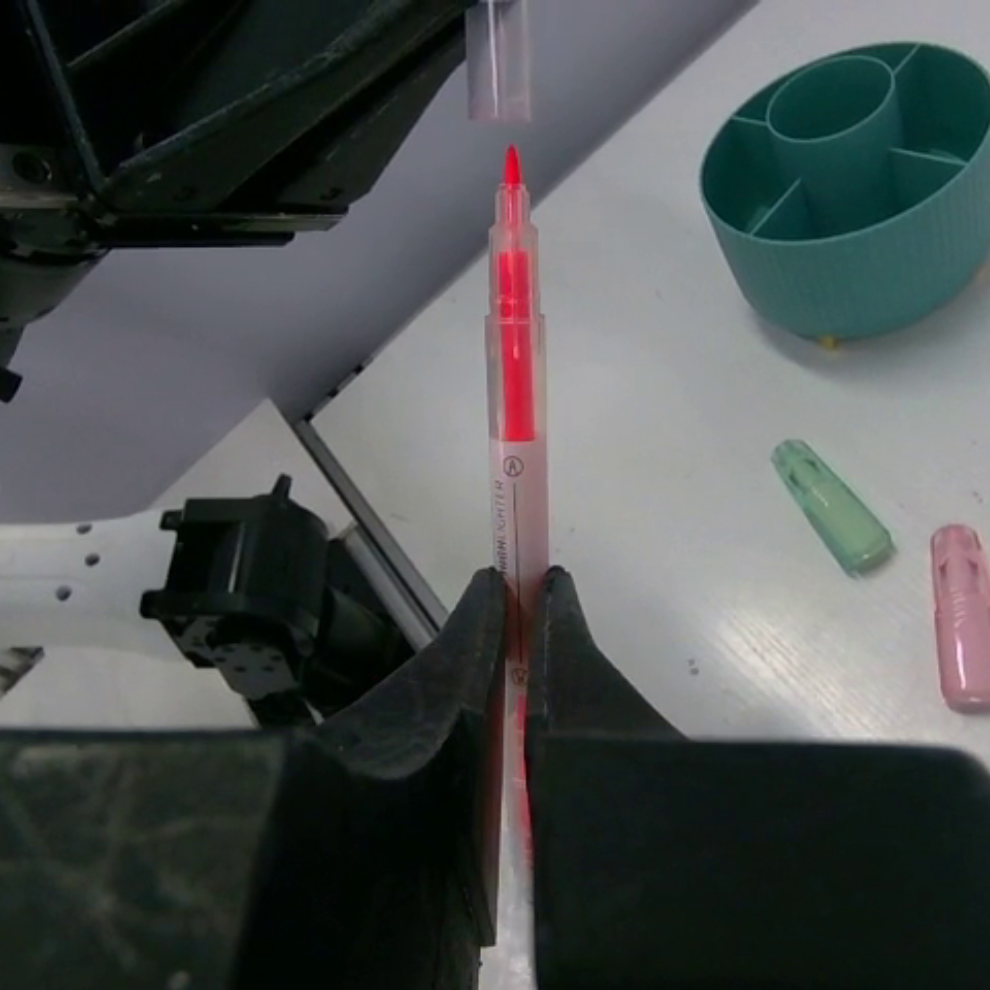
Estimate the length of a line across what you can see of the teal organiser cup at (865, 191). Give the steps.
Physical span ≈ 14.3 cm
Edges: (822, 61), (909, 323)
Apparent span = √((909 - 822)² + (323 - 61)²) = 276 px
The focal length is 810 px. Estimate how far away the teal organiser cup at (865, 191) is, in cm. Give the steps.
Distance from the camera = focal length · physical span / apparent span = 810 · 14.3 / 276 = 42.0 cm
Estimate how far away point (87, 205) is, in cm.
15.0
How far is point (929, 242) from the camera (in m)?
0.39
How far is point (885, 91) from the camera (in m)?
0.40
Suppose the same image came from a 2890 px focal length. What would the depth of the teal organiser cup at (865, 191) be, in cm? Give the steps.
Distance from the camera = focal length · physical span / apparent span = 2890 · 14.3 / 276 = 149.7 cm
